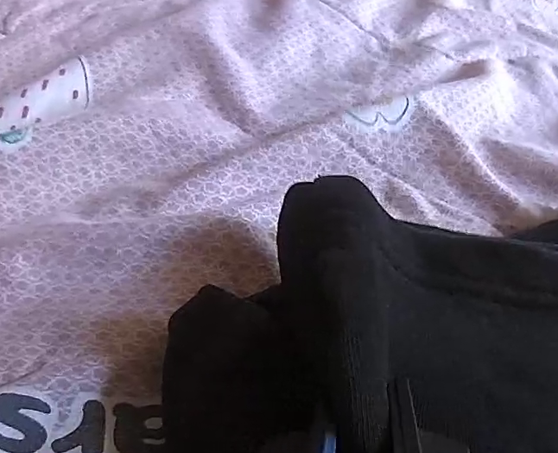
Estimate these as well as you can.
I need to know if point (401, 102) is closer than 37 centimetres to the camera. Yes.
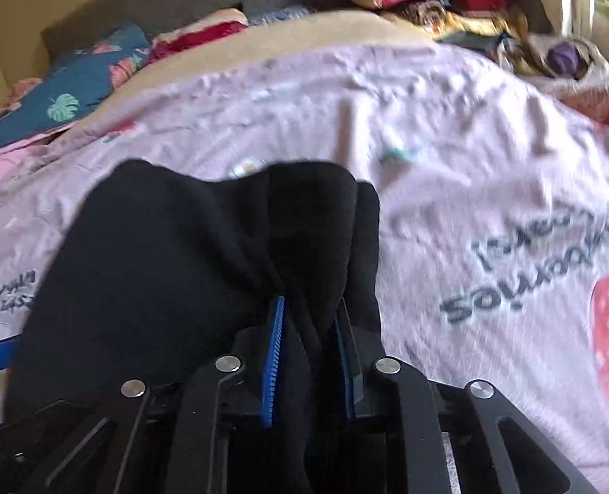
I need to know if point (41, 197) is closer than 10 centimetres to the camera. No.
